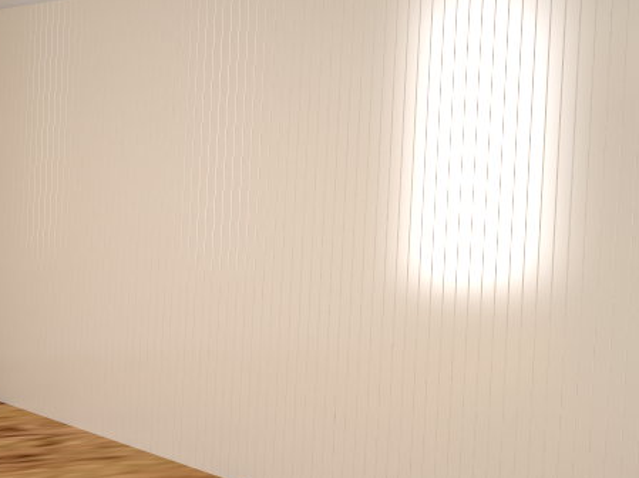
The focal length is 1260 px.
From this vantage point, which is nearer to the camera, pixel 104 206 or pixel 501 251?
pixel 501 251

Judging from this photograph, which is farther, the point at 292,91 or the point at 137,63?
the point at 137,63

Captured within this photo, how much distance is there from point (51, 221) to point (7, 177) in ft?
1.55

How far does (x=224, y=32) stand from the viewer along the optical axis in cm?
486

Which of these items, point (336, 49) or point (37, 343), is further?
point (37, 343)

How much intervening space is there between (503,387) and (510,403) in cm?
5

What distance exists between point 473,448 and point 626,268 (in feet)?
2.56

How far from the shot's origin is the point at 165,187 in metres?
5.13

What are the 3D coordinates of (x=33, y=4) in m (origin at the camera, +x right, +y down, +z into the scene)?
(-1.37, -1.12, 5.91)

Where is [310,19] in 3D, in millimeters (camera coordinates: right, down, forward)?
(-32, -787, 4502)

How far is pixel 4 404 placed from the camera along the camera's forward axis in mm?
6033

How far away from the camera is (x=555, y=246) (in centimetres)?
375

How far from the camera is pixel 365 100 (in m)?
4.31

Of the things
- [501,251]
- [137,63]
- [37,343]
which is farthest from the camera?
[37,343]

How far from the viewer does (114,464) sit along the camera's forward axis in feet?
16.2

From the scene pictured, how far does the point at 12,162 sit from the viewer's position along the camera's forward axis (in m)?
6.04

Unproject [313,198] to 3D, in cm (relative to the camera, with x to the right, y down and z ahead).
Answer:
(-2, -14, 449)

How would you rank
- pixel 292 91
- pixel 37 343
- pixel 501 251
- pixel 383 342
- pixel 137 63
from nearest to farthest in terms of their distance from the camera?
1. pixel 501 251
2. pixel 383 342
3. pixel 292 91
4. pixel 137 63
5. pixel 37 343

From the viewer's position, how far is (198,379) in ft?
16.3

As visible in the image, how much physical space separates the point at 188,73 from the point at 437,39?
131cm

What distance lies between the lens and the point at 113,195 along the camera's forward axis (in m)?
5.41

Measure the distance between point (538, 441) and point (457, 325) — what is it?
0.44 meters

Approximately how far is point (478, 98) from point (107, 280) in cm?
214
